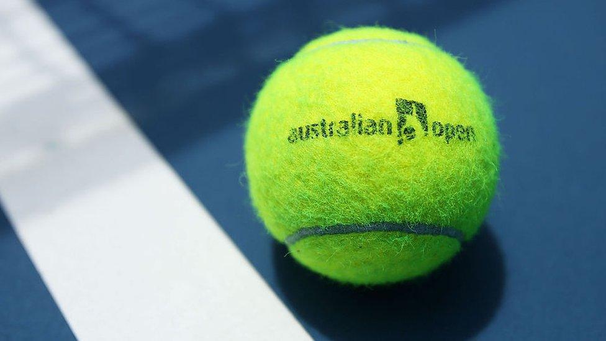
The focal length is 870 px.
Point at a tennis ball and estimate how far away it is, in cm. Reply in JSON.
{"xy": [372, 156], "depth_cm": 21.8}
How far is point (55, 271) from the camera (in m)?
0.268
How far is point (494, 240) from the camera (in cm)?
27.0
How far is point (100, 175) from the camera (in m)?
0.297
